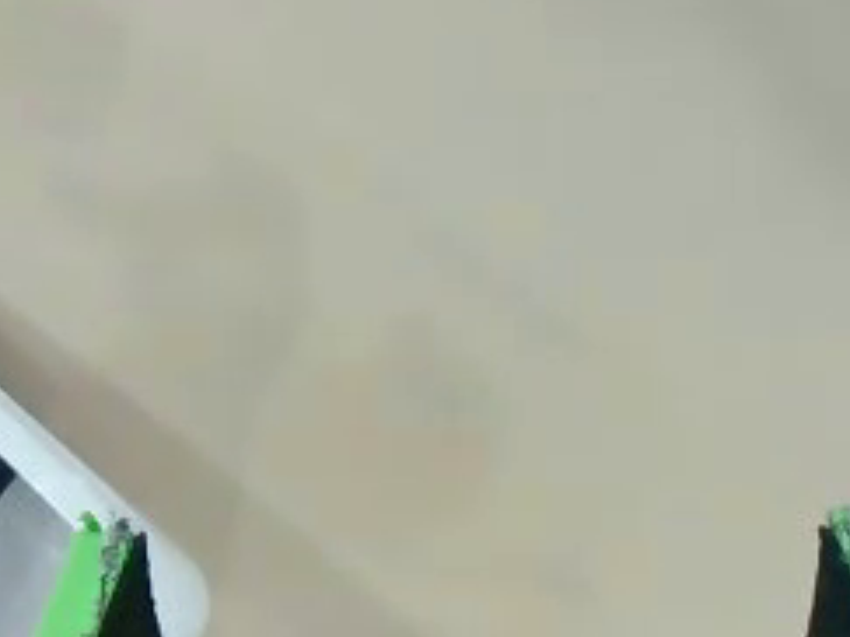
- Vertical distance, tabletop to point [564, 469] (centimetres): 0
